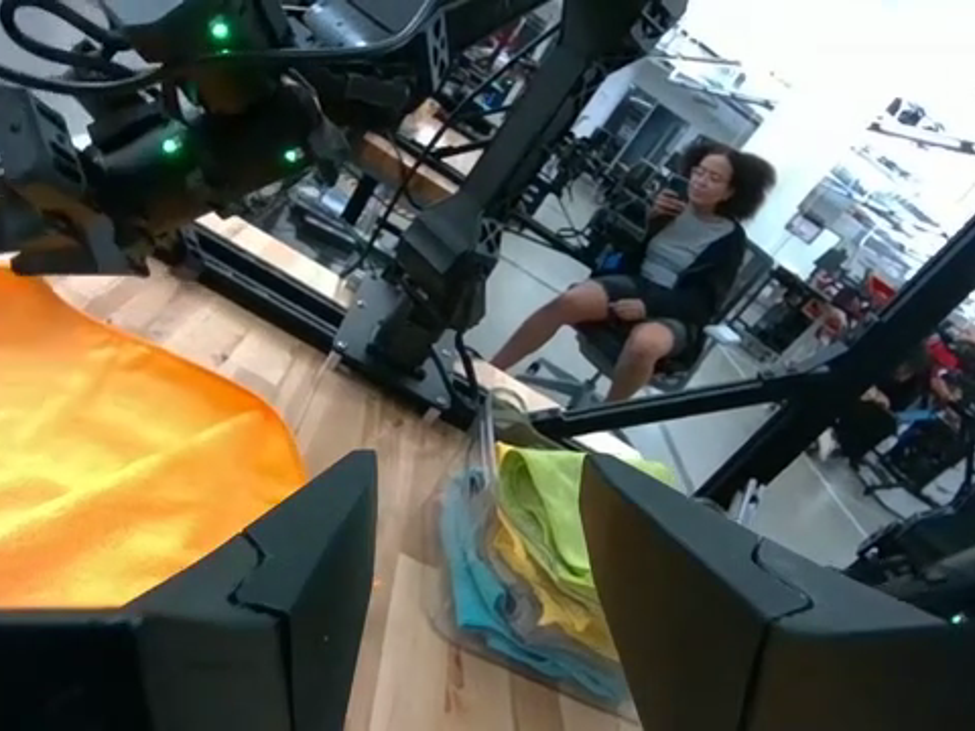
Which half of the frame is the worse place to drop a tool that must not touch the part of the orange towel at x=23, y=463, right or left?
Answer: left
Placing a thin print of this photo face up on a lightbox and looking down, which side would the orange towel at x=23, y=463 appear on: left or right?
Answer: left
